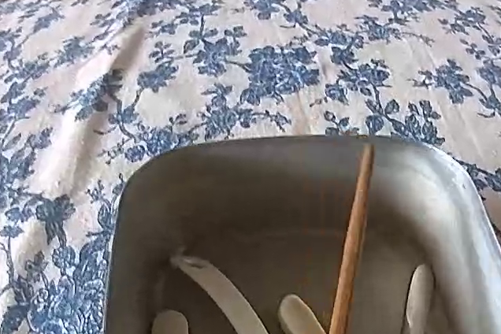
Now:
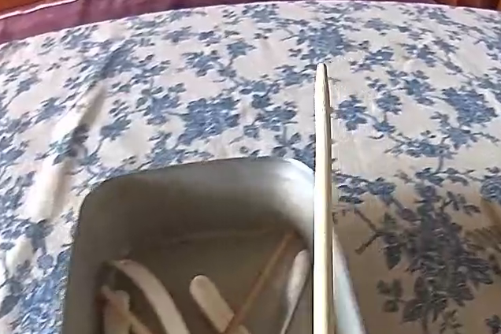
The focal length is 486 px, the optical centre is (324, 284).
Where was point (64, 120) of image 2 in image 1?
[91, 64]
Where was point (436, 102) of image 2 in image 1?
out of view
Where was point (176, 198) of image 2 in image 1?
[260, 183]
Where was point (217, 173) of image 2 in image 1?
[316, 153]
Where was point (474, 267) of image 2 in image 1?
out of view
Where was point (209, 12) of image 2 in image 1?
out of view
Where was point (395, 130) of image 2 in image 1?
out of view
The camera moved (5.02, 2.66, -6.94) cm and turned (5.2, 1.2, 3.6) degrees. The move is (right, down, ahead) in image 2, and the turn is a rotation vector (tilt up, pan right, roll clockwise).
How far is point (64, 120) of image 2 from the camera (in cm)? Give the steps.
Same point in image 1: (91, 64)
Lens distortion: too large to triangulate
Depth by eye ≈ 36.2 cm
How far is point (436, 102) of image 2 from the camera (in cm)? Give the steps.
Same point in image 1: out of view, so can't triangulate
Depth by eye ≈ 40.5 cm
